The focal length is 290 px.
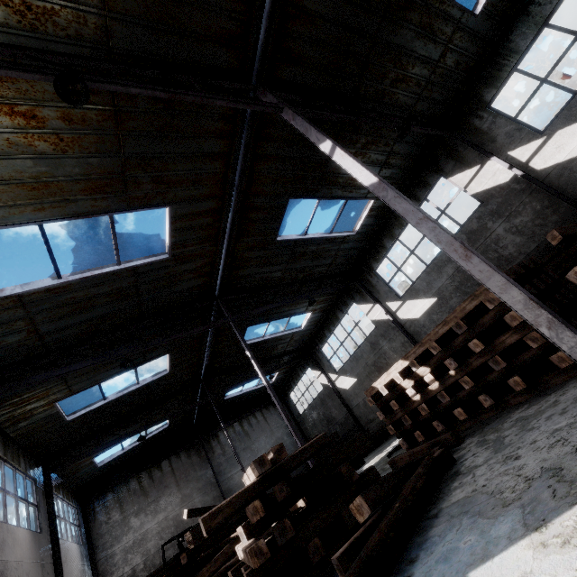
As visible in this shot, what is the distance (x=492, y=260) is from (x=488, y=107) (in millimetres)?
5325

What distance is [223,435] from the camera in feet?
78.0

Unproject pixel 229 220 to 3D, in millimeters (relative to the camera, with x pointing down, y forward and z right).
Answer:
(-2341, 9922, -2031)

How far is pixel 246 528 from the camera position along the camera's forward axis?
5.20 metres

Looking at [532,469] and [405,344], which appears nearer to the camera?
[532,469]

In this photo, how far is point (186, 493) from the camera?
20547 mm

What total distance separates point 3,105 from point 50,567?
619 inches

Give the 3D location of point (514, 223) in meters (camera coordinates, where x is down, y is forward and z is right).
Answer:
(-2.29, 10.09, 7.90)

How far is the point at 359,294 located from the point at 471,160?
8.29m

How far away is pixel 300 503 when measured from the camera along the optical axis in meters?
6.79

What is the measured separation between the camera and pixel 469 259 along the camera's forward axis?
13.3 ft

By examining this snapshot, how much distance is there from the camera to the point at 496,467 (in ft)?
12.3

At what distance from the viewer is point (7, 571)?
802cm

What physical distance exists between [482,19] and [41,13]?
1117cm

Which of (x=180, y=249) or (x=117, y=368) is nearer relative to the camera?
(x=180, y=249)

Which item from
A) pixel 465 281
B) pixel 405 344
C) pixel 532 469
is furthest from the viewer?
pixel 405 344

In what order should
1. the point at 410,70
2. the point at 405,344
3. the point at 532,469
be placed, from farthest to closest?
the point at 405,344, the point at 410,70, the point at 532,469

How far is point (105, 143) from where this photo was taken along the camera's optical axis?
6121 millimetres

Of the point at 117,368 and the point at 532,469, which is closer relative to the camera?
the point at 532,469

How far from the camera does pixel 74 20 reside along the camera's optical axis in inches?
183

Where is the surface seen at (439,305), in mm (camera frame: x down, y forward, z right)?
(748, 12945, 6776)

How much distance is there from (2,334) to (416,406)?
11.2m

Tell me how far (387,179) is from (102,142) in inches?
399
